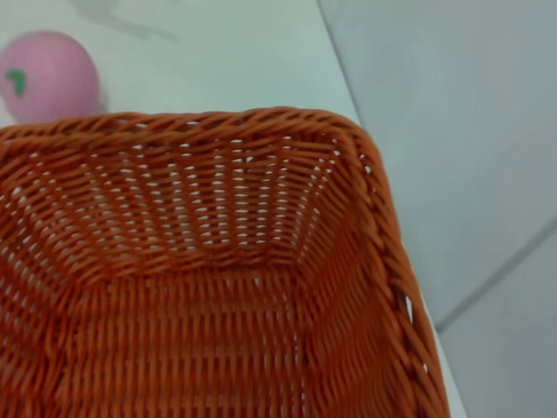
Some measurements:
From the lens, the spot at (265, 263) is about 0.409 metres away.
